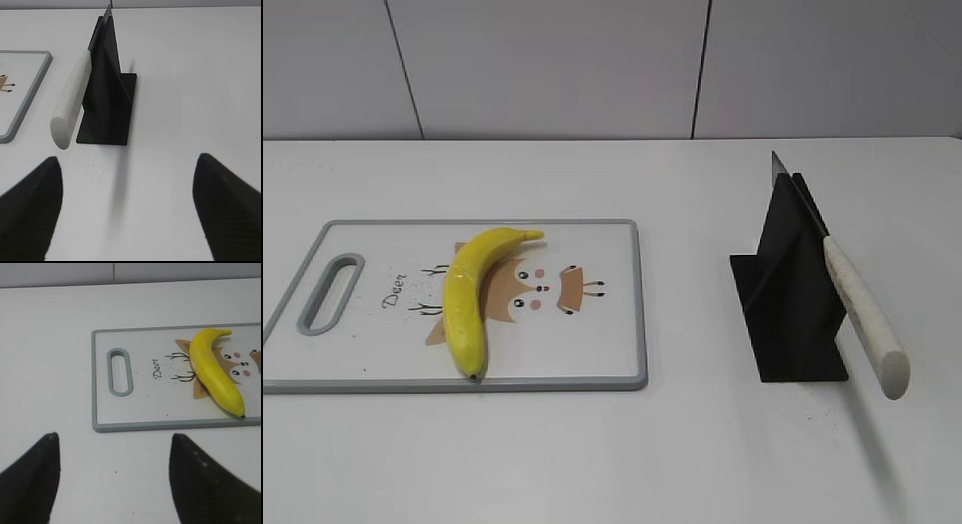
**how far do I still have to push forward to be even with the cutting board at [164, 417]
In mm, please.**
263

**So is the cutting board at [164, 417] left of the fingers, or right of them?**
right

